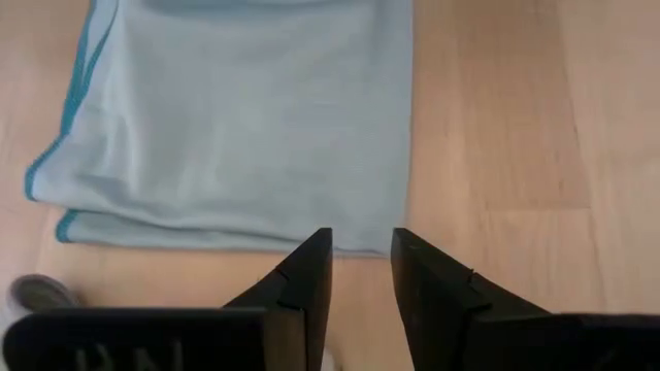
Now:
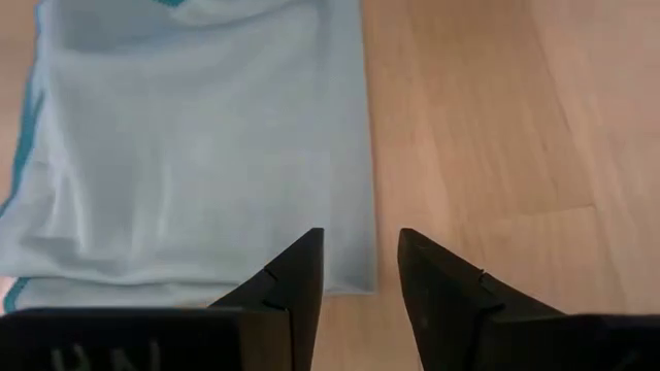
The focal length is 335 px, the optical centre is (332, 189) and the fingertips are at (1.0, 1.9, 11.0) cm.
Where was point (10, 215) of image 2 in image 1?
[63, 153]
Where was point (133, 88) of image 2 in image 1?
[192, 50]
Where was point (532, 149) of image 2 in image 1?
[546, 155]
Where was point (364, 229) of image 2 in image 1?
[394, 204]
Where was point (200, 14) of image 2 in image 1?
out of view
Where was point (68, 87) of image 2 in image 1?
[136, 39]
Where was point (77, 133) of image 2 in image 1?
[135, 85]
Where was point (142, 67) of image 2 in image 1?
[208, 32]
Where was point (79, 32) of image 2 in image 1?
out of view
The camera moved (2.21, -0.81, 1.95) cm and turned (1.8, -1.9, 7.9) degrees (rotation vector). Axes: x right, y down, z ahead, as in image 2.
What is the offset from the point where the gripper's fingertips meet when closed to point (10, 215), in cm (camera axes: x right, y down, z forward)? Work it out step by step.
Match in image 1: (63, 153)
Lens distortion: small
Corrected for the turn = (63, 153) rotated by (-1.8, 1.9, -7.9) degrees = (79, 200)
Disparity in x = 79 - 10 = 69 px
Pixels from centre = 79 - 332 = -253 px
Depth = (focal length × move right - pixels from centre × move ahead) / disparity = (335 × 2.21 - (-253) × 1.95) / 69 = (740.35 - (-493.35)) / 69 = 1233.7 / 69 = 17.9 cm
Right of the camera ≈ -17.5 cm
Down from the camera ≈ 1.4 cm
Offset = (right, down, depth) - fingertips = (-17.5, 1.4, 17.9) - (1.0, 1.9, 11.0) = (-18.5, -0.5, 6.9) cm
If I closed now, would that point be between the fingertips? no
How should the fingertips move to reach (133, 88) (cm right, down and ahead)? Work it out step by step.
Match in image 1: (192, 50)
Lens distortion: small
Corrected for the turn = (192, 50) rotated by (-1.8, 1.9, -7.9) degrees = (190, 83)
Disparity in x = 190 - 133 = 57 px
Pixels from centre = 190 - 332 = -142 px
Depth = (focal length × move right - pixels from centre × move ahead) / disparity = (335 × 2.21 - (-142) × 1.95) / 57 = (740.35 - (-276.9)) / 57 = 1017.25 / 57 = 17.8 cm
Right of the camera ≈ -10.7 cm
Down from the camera ≈ -5.5 cm
Offset = (right, down, depth) - fingertips = (-10.7, -5.5, 17.8) - (1.0, 1.9, 11.0) = (-11.7, -7.4, 6.8) cm
If I closed now, would that point be between the fingertips? no
